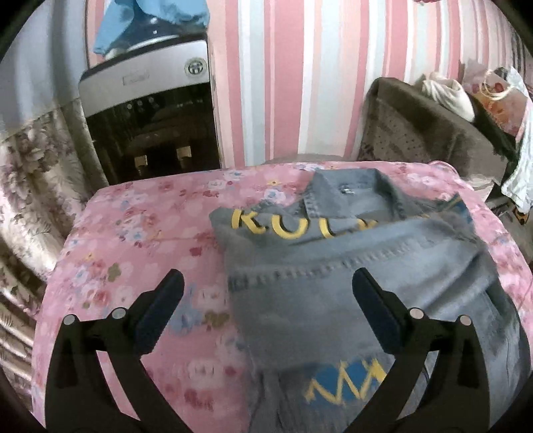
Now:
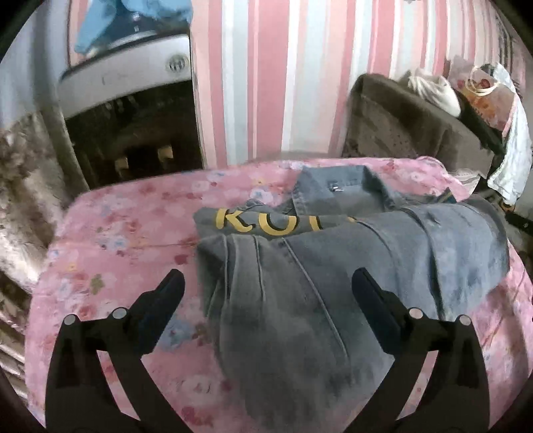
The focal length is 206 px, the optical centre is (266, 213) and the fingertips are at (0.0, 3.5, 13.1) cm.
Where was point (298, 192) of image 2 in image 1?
[310, 193]
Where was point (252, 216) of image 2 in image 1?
[266, 218]
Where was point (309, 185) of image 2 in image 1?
[321, 187]
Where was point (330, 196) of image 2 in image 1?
[341, 197]
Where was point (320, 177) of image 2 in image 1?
[332, 179]
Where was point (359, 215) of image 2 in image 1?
[368, 217]
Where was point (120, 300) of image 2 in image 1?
[135, 287]
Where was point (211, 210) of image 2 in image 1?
[227, 210]
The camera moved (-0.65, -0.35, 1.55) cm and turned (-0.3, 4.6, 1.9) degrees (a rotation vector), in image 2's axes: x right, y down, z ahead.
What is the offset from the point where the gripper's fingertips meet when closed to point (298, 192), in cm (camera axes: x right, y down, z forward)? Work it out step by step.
Match in image 1: (310, 193)
Lens distortion: small
With the camera's turn undone = (310, 193) rotated by (0.3, -4.6, -1.9) degrees = (292, 191)
Parallax in x = 292 - 298 = -6 px, too small to triangulate
Depth by eye ~ 29.7 cm
Right of the camera ~ 4.7 cm
Down from the camera ~ -3.2 cm
Offset = (right, down, depth) - fingertips = (4.7, -3.2, 29.7) - (0.0, 3.5, 13.1) = (4.7, -6.7, 16.6) cm
Between the fingers? no
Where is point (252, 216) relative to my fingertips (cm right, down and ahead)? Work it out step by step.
Match in image 1: (266, 218)
Lens distortion: small
With the camera's turn undone = (266, 218) rotated by (0.3, -4.6, -1.9) degrees = (250, 217)
Parallax in x = 250 - 252 = -2 px, too small to triangulate
Depth by eye ~ 23.8 cm
Right of the camera = (x - centre x) * depth / focal length = (252 - 266) * 23.8 / 206 = -1.6 cm
Down from the camera = (y - centre y) * depth / focal length = (216 - 213) * 23.8 / 206 = 0.3 cm
Offset = (right, down, depth) - fingertips = (-1.6, 0.3, 23.8) - (0.0, 3.5, 13.1) = (-1.6, -3.2, 10.7) cm
Between the fingers? no
